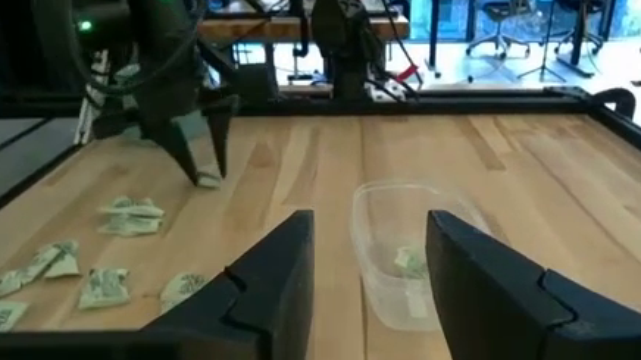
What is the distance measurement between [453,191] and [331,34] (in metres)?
0.308

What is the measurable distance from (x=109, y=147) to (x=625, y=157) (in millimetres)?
647

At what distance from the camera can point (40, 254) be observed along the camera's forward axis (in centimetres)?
40.6

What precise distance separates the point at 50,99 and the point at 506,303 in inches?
33.96

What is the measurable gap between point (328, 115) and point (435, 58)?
3.121 meters

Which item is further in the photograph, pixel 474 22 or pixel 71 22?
pixel 474 22

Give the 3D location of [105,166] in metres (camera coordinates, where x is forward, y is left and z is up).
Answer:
(0.581, 0.257, 0.017)

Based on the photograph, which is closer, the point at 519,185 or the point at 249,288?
the point at 249,288

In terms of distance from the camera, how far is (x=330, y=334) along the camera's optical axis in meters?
0.323

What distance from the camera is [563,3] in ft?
11.393

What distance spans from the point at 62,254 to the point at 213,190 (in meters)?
0.160

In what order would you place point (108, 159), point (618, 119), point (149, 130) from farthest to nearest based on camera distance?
point (618, 119) > point (108, 159) > point (149, 130)

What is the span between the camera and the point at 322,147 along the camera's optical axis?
0.617 metres

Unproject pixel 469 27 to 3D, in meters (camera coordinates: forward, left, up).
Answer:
(3.646, -1.165, 1.194)

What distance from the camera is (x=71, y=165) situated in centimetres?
58.8

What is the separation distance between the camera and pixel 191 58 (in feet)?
1.444

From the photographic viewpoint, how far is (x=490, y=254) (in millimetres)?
80

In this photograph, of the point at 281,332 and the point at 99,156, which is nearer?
the point at 281,332

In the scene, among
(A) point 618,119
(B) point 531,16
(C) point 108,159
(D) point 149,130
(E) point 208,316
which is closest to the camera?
(E) point 208,316

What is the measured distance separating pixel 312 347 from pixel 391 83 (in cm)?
52.7

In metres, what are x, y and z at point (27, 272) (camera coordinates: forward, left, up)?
(0.384, 0.229, -0.072)

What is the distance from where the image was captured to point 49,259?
396 millimetres

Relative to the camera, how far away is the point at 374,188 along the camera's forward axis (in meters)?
0.412
